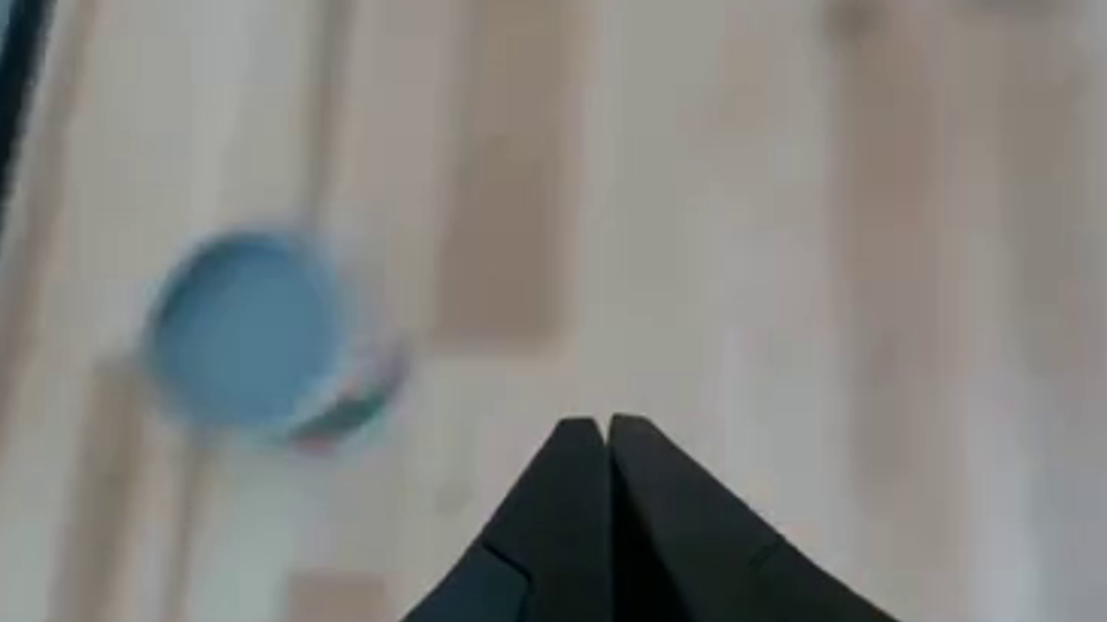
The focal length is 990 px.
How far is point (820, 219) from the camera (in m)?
0.314
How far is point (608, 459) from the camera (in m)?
0.093
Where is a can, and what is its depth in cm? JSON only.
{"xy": [277, 362], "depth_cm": 28.7}
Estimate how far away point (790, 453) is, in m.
0.295
